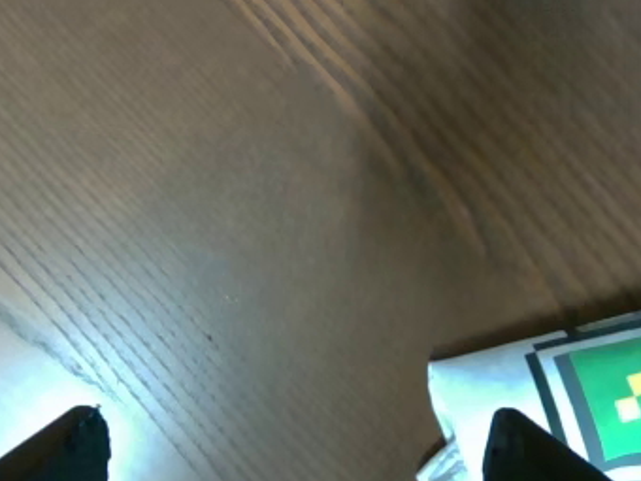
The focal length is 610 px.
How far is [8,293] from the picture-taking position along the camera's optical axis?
299 millimetres

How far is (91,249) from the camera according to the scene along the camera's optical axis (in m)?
0.303

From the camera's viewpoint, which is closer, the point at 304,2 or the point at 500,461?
the point at 500,461

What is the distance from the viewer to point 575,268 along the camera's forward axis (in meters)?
0.330

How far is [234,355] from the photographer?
31.1 centimetres

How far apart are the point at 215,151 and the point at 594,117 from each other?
202 mm

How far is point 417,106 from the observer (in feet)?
1.052

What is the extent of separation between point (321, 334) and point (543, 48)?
0.192 metres

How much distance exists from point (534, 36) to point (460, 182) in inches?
3.46

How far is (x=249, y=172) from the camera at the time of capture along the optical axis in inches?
12.26

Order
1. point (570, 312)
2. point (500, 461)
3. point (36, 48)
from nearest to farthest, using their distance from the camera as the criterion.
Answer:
point (500, 461)
point (36, 48)
point (570, 312)

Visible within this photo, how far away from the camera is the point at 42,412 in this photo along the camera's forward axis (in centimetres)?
30.1

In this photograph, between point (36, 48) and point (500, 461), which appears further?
point (36, 48)

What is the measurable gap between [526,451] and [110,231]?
261 millimetres

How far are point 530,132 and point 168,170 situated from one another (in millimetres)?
190

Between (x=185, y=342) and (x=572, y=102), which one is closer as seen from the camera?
(x=185, y=342)

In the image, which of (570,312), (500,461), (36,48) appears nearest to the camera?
(500,461)

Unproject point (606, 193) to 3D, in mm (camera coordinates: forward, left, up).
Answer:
(332, -151, 25)

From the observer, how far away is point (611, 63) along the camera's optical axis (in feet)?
1.091

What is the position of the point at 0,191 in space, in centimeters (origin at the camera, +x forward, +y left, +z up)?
(29.8, 16.1, 2.5)

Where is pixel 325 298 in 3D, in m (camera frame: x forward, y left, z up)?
(0.315, -0.002, -0.030)

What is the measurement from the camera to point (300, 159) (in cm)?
31.4

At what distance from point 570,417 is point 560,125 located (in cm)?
14.9
